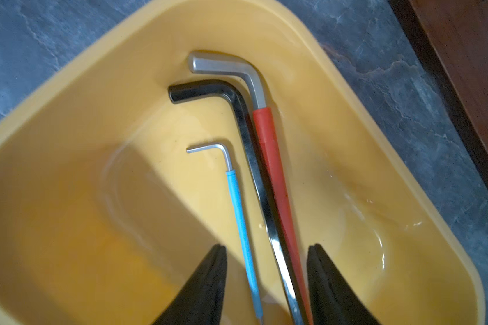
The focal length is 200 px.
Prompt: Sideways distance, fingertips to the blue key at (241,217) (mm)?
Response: 17 millimeters left

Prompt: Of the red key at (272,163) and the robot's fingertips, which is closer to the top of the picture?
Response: the red key at (272,163)

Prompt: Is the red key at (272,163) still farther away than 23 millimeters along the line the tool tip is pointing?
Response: yes

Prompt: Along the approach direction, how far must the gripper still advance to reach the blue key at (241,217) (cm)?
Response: 4.5 centimeters

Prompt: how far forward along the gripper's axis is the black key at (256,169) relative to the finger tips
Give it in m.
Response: 0.054 meters

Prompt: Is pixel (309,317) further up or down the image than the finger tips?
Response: down

